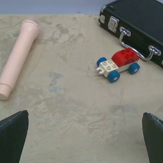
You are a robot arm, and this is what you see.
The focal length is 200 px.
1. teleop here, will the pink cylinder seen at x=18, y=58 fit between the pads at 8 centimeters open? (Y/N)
Y
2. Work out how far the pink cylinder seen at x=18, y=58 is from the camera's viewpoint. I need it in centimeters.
40.8 centimeters
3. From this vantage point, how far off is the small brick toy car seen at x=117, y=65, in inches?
17.7 inches
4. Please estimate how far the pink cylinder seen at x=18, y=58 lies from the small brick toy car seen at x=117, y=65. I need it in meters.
0.217 meters
